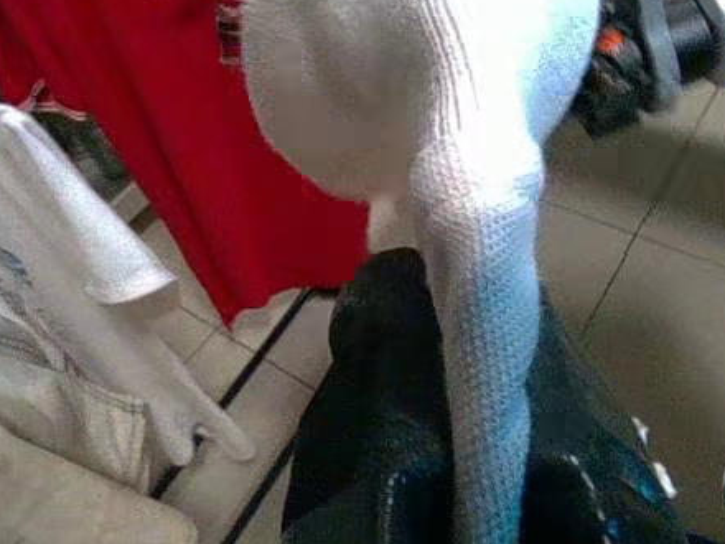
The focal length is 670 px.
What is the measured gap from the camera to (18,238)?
494 millimetres

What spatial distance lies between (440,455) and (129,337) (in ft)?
1.908

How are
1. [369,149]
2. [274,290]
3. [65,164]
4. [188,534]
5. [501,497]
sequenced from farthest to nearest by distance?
[274,290] > [188,534] > [65,164] > [369,149] > [501,497]

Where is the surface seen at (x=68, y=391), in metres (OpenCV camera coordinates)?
(-0.250, 0.101, 0.578)

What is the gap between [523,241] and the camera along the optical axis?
6.1cm

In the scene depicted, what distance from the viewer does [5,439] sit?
1.426 feet

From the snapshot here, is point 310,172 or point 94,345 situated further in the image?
point 94,345

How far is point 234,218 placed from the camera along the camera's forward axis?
0.834 metres

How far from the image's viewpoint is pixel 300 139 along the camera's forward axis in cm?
11.0

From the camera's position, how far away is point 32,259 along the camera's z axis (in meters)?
0.511

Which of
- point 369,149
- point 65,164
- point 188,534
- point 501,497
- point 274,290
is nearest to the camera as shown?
point 501,497

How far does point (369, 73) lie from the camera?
84 millimetres

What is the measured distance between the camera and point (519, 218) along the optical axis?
6.0 centimetres

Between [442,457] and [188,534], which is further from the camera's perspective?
[188,534]

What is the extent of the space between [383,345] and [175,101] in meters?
0.705

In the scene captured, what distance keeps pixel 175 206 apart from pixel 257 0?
0.751 meters

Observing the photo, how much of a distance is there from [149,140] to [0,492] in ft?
1.390

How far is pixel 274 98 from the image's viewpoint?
10.7 centimetres

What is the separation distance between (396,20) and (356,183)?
0.040m

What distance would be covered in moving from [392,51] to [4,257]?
0.564m

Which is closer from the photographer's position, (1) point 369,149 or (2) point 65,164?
(1) point 369,149

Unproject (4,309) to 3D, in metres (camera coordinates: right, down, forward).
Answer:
(-0.325, 0.033, 0.613)

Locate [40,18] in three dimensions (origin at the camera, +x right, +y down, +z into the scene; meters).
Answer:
(-0.308, -0.242, 0.625)
